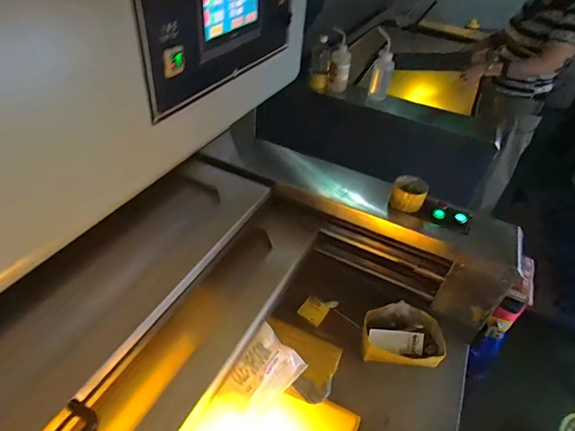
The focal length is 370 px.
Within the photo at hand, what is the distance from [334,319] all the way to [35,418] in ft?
2.332

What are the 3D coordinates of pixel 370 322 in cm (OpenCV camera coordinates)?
(21.5, 27.8, 96.3)

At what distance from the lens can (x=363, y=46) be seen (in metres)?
1.392

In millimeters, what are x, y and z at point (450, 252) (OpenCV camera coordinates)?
(394, 88, 895)

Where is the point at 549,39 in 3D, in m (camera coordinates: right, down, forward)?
(1.111, -0.747, 1.572)

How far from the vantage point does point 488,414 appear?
62.36 inches

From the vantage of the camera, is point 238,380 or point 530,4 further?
point 530,4

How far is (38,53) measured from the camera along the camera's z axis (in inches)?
25.50

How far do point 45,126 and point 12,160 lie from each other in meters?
0.082

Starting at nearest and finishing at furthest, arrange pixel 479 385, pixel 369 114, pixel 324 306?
1. pixel 324 306
2. pixel 369 114
3. pixel 479 385

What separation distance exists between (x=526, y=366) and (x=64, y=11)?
2.271 meters

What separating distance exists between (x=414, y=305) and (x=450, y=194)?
0.894 meters

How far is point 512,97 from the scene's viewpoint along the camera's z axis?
1.838 metres

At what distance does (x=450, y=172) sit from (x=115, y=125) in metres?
1.400

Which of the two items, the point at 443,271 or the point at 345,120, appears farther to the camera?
the point at 345,120

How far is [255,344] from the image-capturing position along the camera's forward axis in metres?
0.839

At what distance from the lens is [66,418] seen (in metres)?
0.553

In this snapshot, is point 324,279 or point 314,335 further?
point 324,279

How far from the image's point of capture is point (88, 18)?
0.661 metres

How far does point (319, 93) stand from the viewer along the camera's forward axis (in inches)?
59.17

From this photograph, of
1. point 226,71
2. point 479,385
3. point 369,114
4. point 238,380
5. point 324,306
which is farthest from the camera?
point 479,385

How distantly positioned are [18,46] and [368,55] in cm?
114.2

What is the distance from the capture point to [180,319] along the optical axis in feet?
3.239
